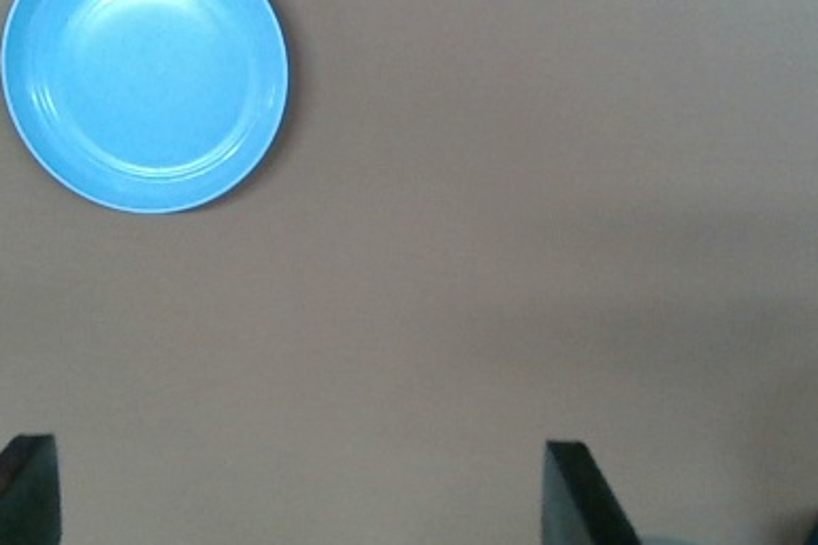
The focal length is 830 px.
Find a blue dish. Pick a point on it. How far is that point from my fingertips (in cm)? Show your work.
Where the fingertips would meet: at (309, 460), depth ~ 16.4 cm
Blue dish: at (141, 39), depth ~ 57.9 cm
Ahead = object depth - fingertip depth = 57.9 - 16.4 = 41.5 cm
Right of the fingertips ~ -14.5 cm
Down from the fingertips ~ -14.5 cm
Straight-line distance = sqrt(ahead**2 + right**2 + down**2) = sqrt(41.5**2 + (-14.5)**2 + (-14.5)**2) = 46.3 cm
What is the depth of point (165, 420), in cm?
63.9
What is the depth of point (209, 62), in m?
0.581
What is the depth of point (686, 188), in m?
0.596
